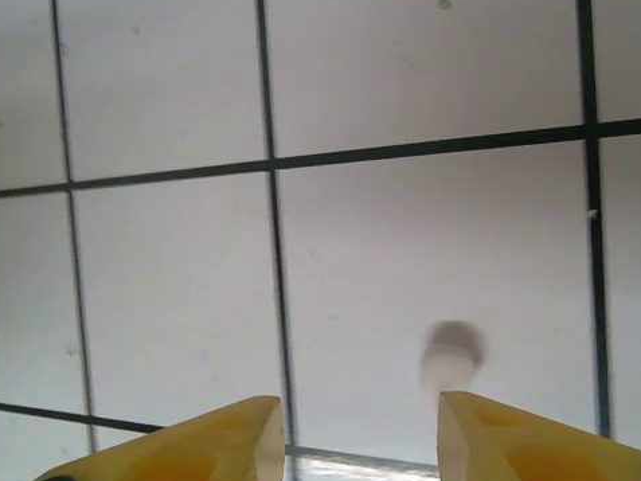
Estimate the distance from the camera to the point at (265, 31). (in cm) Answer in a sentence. Seen from the camera, the point at (265, 31) lies at a depth of 18 centimetres.
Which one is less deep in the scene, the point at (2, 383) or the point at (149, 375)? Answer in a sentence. Between the point at (2, 383) and the point at (149, 375), the one more in the foreground is the point at (149, 375).
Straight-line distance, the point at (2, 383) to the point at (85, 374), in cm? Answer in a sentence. A straight line from the point at (2, 383) to the point at (85, 374) would be 6 centimetres long.
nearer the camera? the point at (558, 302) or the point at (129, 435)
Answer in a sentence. Of the point at (558, 302) and the point at (129, 435), nearest the camera position is the point at (558, 302).
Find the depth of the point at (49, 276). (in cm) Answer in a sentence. The point at (49, 276) has a depth from the camera of 24 centimetres.
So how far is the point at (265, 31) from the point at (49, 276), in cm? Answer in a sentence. The distance from the point at (265, 31) to the point at (49, 276) is 14 centimetres.
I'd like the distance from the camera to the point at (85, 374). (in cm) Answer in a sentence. From the viewpoint of this photo, the point at (85, 374) is 23 centimetres away.
